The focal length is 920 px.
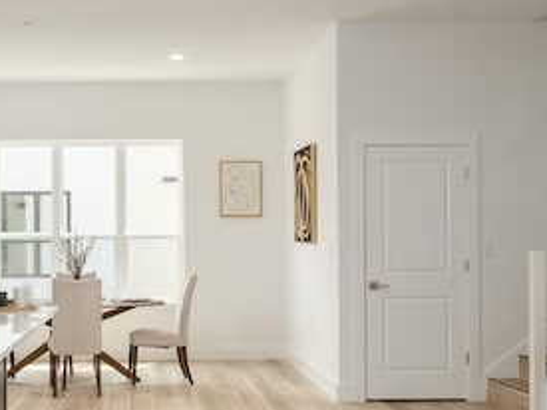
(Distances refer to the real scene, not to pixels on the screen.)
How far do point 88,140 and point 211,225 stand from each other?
58.9 inches

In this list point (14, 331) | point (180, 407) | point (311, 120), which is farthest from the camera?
point (311, 120)

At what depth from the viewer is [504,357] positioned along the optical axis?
705 cm

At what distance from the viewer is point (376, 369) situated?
6904 millimetres

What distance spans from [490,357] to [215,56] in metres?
3.29

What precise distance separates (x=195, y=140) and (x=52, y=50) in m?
2.13

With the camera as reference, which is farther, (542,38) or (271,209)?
(271,209)

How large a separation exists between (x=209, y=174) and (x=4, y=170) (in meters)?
2.06

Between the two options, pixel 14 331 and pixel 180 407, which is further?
pixel 180 407

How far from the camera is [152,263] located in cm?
919

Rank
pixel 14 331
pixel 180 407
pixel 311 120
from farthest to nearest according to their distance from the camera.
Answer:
pixel 311 120 → pixel 180 407 → pixel 14 331

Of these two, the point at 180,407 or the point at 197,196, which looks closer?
the point at 180,407

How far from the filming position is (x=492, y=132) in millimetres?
7121

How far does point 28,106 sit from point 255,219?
252cm

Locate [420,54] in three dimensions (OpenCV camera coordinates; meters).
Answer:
(1.07, -1.11, 7.08)

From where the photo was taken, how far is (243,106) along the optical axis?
9259 millimetres

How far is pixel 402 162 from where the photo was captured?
23.0 ft

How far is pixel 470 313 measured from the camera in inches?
275

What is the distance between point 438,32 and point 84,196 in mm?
3864

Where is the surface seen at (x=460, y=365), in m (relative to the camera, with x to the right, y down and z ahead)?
(1.35, 1.18, 6.99)

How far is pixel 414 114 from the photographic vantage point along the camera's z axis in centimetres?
704

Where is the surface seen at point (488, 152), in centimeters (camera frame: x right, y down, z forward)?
(156, -39, 711)

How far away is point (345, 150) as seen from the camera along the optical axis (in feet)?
22.8
